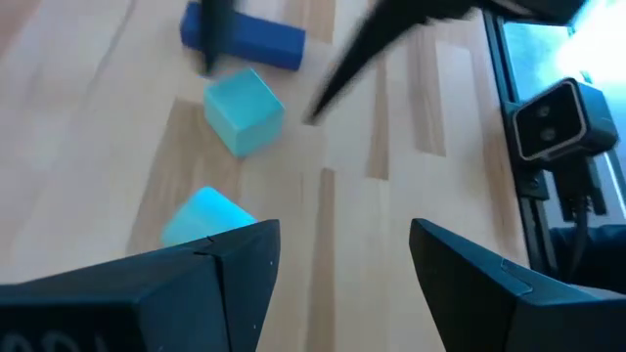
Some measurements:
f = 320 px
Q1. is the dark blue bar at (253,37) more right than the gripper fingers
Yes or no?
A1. No.

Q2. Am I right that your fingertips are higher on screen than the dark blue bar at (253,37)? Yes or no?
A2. No.

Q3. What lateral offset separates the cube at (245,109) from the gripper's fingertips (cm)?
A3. Best guess: 4.7 centimeters to the left.

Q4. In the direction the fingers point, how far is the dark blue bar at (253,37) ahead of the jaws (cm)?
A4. Around 12.5 centimeters to go.

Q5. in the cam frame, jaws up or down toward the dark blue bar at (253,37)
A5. Direction: up.

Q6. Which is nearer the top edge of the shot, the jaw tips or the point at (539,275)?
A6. The jaw tips are nearer the top of the shot than the point at (539,275).

